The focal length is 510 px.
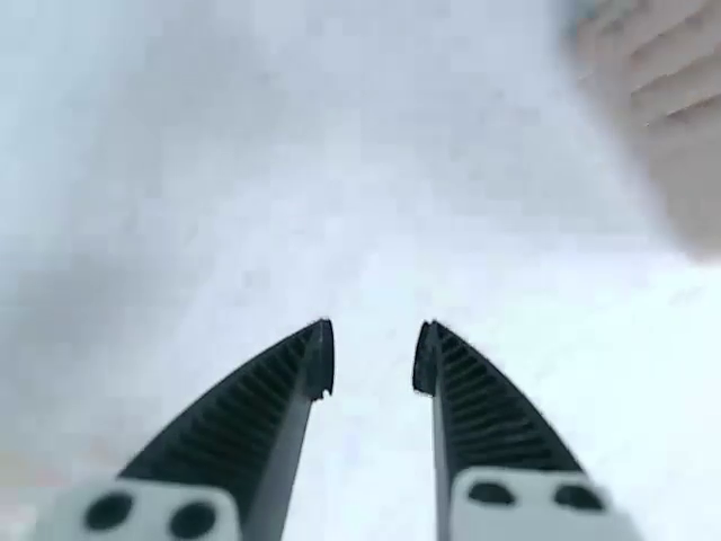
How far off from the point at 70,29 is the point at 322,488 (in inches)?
9.47

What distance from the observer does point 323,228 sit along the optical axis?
0.801ft

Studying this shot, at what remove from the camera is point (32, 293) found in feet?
0.74

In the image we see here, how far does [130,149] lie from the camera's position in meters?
0.23

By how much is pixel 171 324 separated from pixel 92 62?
12.2cm

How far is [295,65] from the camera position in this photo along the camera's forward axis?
0.24 meters

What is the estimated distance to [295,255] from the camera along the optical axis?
24.3 centimetres

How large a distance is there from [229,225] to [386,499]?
15.2 centimetres

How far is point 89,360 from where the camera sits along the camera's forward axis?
0.23 metres

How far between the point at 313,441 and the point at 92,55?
8.01 inches

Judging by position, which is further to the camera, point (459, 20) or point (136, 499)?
point (459, 20)

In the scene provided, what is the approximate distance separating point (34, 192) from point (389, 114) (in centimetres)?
16.5

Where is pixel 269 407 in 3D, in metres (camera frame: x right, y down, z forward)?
(-0.017, 0.029, 0.101)

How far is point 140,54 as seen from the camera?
0.764 feet

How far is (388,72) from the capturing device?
0.818 feet

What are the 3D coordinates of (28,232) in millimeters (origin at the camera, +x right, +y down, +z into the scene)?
(-143, -13, 226)

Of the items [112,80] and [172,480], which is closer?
[172,480]

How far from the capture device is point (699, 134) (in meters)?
0.22

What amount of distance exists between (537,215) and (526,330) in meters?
0.06

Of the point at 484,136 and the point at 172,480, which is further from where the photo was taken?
the point at 484,136

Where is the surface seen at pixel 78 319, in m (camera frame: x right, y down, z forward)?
(-0.123, 0.025, 0.229)
